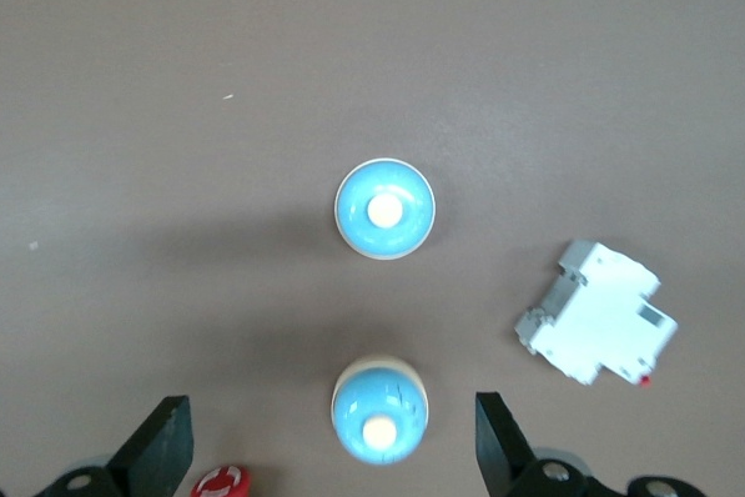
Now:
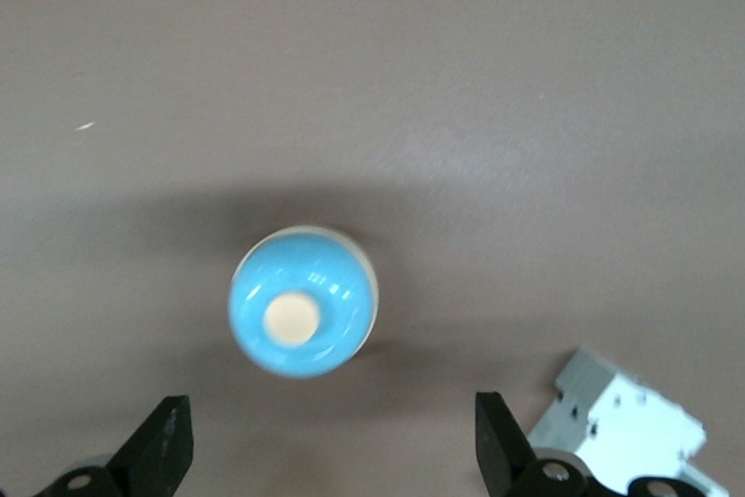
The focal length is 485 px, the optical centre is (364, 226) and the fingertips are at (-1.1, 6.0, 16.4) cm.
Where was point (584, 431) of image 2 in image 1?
[578, 282]
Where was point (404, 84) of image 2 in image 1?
[447, 59]
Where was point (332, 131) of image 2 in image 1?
[398, 94]
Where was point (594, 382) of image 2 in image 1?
[584, 252]
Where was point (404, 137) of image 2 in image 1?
[448, 96]
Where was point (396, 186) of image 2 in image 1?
[442, 130]
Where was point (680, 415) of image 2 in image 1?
[642, 267]
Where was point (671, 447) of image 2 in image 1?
[636, 291]
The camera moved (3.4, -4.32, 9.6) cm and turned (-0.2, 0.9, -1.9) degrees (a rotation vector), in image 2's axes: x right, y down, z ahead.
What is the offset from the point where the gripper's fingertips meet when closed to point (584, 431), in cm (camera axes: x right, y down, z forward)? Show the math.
Match in image 1: (578, 282)
Lens distortion: small
Without the rotation = (578, 282) rotated by (0.2, -0.9, 1.9) degrees = (567, 287)
Disparity in y = 287 - 431 = -144 px
Pixels from centre = 287 - 226 = 61 px
Depth = (focal length × move down - pixels from centre × move ahead) / disparity = (485 × (-4.32) - 61 × 9.6) / (-144) = (-2095.2 - 585.6) / (-144) = -2680.8 / (-144) = 18.6 cm
Right of the camera ≈ 8.6 cm
Down from the camera ≈ 8.0 cm
Offset = (right, down, depth) - fingertips = (8.6, 8.0, 18.6) - (-1.1, 6.0, 16.4) = (9.7, 2.0, 2.2) cm
Would closing now pinch that exact spot? no
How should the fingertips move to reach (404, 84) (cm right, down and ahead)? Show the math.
Match in image 1: (447, 59)
Lens distortion: small
Without the rotation = (447, 59) rotated by (0.2, -0.9, 1.9) degrees = (445, 60)
Disparity in x = 445 - 404 = 41 px
Pixels from centre = 445 - 364 = 81 px
Depth = (focal length × move right - pixels from centre × move ahead) / disparity = (485 × 3.4 - 81 × 9.6) / 41 = (1649 - 777.6) / 41 = 871.4 / 41 = 21.3 cm
Right of the camera = (x - centre x) × depth / focal length = (404 - 364) × 21.3 / 485 = 1.8 cm
Down from the camera = (y - centre y) × depth / focal length = (84 - 226) × 21.3 / 485 = -6.2 cm
Offset = (right, down, depth) - fingertips = (1.8, -6.2, 21.3) - (-1.1, 6.0, 16.4) = (2.9, -12.2, 4.9) cm
Would closing now pinch that exact spot? no
